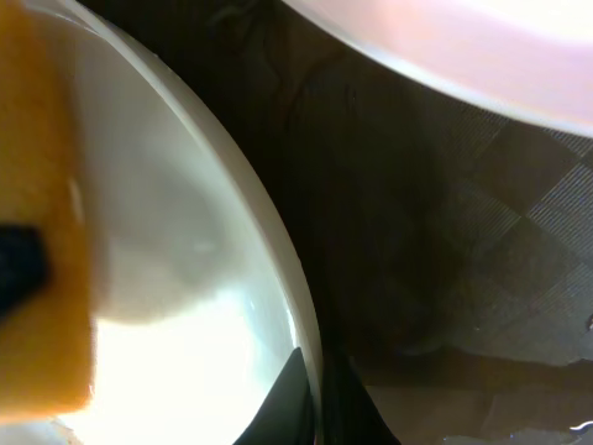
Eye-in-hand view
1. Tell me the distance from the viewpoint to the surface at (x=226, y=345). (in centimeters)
It's 11.2 centimeters away.
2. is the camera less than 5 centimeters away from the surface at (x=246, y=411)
No.
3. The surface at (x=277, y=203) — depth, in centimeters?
Depth: 9.2 centimeters.
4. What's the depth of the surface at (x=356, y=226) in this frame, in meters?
It's roughly 0.086 meters from the lens.
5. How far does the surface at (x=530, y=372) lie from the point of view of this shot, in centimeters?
About 7.9 centimeters.
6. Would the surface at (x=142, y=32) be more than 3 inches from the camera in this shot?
Yes.
